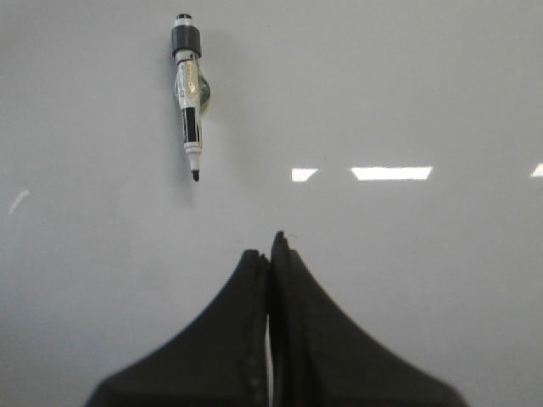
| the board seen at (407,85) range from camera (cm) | 36.4 |
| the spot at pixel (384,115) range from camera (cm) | 36.2 |
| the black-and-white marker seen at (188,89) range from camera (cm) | 33.7 |
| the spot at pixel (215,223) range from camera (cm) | 35.6 |
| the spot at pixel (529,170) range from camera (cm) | 35.7 |
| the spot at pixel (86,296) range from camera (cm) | 35.2 |
